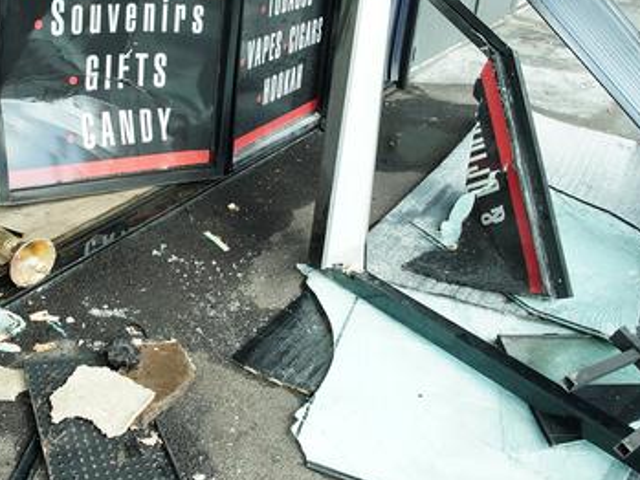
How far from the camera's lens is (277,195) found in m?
3.92

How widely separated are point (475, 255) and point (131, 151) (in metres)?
1.74

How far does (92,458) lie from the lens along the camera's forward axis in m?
2.24

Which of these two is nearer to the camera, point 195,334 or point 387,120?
point 195,334

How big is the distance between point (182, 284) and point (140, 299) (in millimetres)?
212

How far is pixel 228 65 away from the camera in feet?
11.7

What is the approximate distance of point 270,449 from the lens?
242 cm

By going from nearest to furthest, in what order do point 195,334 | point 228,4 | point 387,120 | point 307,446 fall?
point 307,446
point 195,334
point 228,4
point 387,120

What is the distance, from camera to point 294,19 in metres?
4.04

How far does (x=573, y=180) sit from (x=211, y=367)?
9.18 feet

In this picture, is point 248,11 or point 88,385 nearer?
point 88,385

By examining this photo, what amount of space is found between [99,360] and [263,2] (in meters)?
2.09

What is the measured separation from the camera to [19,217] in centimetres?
332

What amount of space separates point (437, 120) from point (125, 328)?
3.15 meters

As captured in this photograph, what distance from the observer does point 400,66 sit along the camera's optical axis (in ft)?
18.4

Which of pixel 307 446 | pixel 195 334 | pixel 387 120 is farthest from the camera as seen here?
pixel 387 120

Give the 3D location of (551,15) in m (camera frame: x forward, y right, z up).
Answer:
(2.91, 0.97, 0.95)

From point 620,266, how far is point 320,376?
1.80 metres

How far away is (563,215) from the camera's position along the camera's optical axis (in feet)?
13.1

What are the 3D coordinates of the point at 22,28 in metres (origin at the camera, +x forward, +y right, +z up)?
(2.83, -1.25, 0.89)

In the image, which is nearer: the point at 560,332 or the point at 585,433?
the point at 585,433

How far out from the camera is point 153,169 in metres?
3.53

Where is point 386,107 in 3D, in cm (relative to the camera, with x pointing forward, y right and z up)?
(530, 50, 102)
